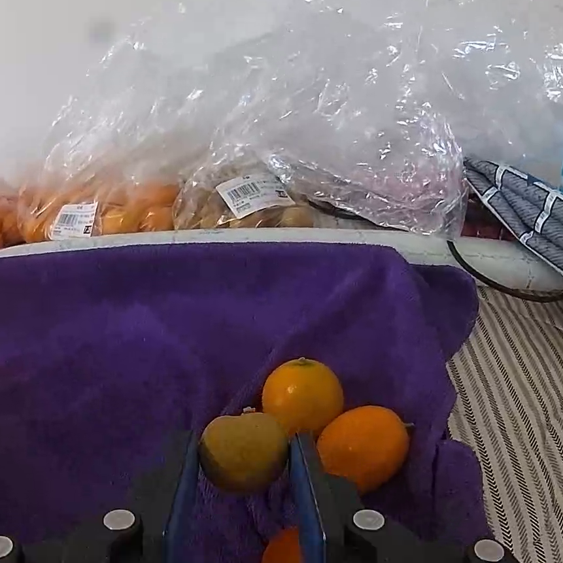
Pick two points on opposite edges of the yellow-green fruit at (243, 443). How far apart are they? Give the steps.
True span ≈ 2.4 cm
Edge pixels: (243, 413), (243, 494)
Apparent span = 494 - 413 = 81 px
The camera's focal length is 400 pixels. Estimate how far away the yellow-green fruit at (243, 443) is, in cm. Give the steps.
Depth = focal length * true span / apparent span = 400 * 2.4 / 81 = 11.9 cm
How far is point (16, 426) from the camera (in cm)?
18.3
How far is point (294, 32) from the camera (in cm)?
26.1
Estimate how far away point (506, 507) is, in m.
0.133
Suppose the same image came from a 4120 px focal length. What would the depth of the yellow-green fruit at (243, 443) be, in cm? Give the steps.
Depth = focal length * true span / apparent span = 4120 * 2.4 / 81 = 122.1 cm
